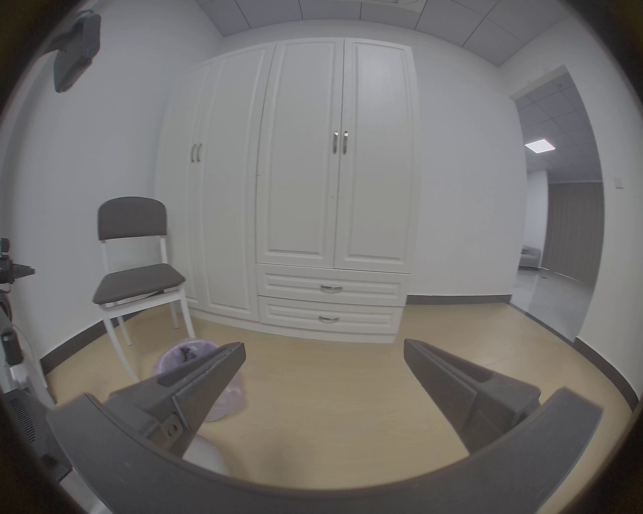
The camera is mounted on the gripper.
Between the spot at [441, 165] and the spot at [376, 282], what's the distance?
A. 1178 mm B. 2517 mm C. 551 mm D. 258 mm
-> A. 1178 mm
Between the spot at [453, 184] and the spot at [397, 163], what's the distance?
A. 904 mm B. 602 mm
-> A. 904 mm
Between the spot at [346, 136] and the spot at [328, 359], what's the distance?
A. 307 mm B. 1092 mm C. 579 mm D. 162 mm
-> B. 1092 mm
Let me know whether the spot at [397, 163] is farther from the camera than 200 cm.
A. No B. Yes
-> A. No
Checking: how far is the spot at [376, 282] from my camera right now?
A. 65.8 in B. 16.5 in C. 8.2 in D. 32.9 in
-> D. 32.9 in
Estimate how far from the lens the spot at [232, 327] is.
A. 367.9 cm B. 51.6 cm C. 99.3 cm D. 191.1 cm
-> C. 99.3 cm
